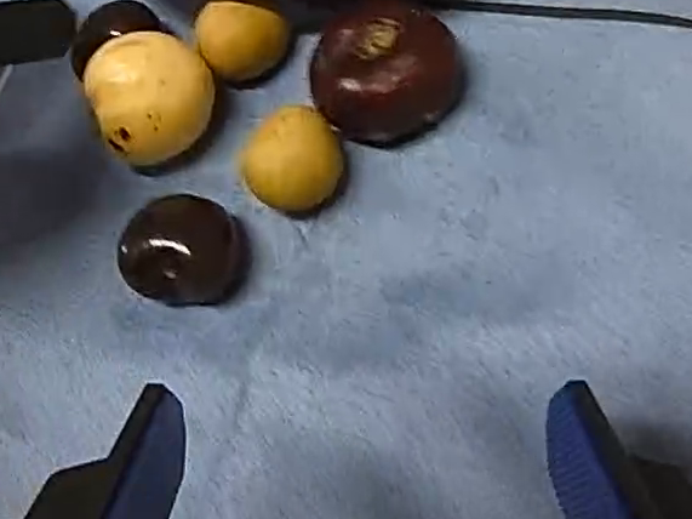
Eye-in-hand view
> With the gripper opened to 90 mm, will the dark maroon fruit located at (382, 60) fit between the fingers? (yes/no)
yes
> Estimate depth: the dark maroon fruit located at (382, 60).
around 190 mm
